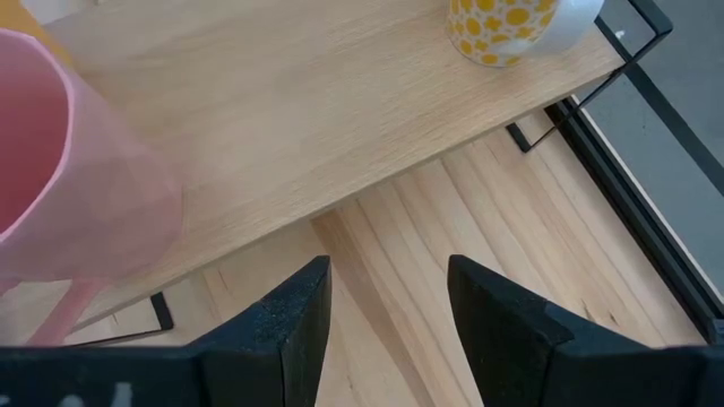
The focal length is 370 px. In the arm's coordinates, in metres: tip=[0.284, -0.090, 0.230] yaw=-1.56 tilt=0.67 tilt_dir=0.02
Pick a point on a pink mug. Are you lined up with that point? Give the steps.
Pink mug: pixel (68, 170)
Where the gripper would land if lowered vertically: (374, 305)
Offset right in the picture ≈ -0.103 m
Offset up in the picture ≈ 0.029 m
Picture right, in the arm's axes = (cos(yaw), sin(yaw)) = (cos(-1.56), sin(-1.56)) = (0.011, -1.000)
Picture up, in the arm's axes = (-sin(yaw), cos(yaw)) = (1.000, 0.011)
Move = offset right × picture right + offset up × picture up = -0.103 × (0.011, -1.000) + 0.029 × (1.000, 0.011) = (0.028, 0.103) m
New position = tip + move = (0.284, -0.090) + (0.028, 0.103) = (0.312, 0.013) m
Length of the move = √(0.028² + 0.103²) = 0.107 m
Lined up (within 0.02 m)? 0.107 ≥ 0.02, so no
